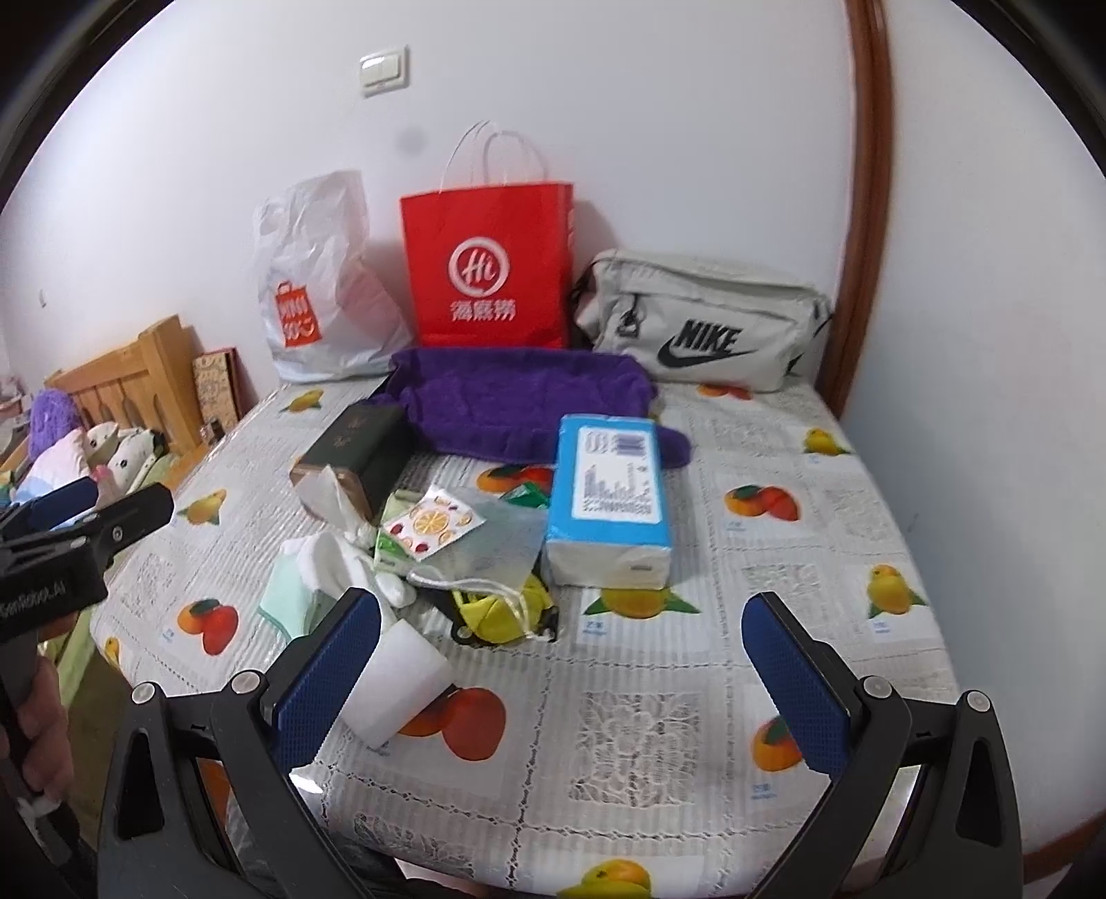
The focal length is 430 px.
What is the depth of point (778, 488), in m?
0.413
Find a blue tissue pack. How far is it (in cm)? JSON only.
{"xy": [608, 513], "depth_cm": 30.6}
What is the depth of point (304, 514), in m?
0.382
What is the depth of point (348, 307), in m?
0.519
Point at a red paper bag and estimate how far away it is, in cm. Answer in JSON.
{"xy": [489, 254], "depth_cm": 52.5}
